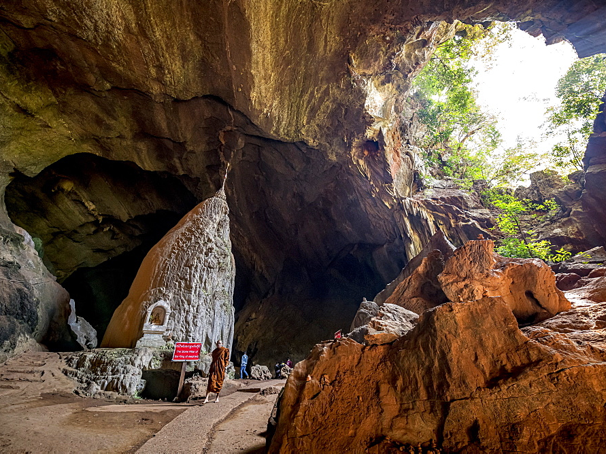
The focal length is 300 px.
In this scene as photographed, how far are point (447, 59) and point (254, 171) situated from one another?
1115cm

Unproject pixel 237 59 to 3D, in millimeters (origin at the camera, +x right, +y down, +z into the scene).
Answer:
(-1775, -4538, 8129)

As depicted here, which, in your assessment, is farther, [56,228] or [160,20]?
[56,228]

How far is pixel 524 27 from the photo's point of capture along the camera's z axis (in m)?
8.81

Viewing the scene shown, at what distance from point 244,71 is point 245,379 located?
10.1 meters

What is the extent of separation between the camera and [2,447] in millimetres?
3238

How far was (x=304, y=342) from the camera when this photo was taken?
51.2 ft

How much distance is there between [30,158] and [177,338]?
25.1ft

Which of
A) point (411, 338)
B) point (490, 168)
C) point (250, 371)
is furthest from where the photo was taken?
point (490, 168)

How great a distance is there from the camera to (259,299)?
1761 cm

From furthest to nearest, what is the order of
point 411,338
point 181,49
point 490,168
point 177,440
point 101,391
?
point 490,168 > point 181,49 > point 101,391 > point 177,440 > point 411,338

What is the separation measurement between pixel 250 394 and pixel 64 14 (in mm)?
9611

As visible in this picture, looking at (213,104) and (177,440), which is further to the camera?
(213,104)

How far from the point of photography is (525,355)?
2401mm

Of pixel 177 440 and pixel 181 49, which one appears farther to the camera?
pixel 181 49

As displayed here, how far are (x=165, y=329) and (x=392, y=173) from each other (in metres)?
10.2

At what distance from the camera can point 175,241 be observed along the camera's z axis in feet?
33.4

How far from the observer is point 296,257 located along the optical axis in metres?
17.7

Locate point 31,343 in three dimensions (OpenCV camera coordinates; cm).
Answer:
(-682, 294, 771)

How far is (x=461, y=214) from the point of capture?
42.5ft

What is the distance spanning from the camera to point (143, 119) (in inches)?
412

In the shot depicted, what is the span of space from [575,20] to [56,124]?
15508 mm

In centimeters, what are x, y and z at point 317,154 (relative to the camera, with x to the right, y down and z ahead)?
(64, -301, 1241)
